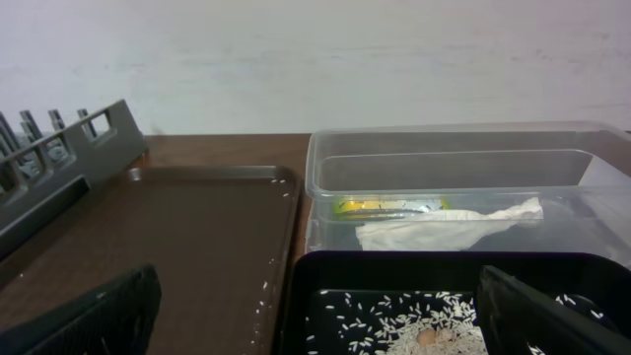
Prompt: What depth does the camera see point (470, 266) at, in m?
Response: 0.279m or so.

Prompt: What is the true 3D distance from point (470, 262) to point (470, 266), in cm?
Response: Just about 0.4cm.

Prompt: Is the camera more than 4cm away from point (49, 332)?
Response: Yes.

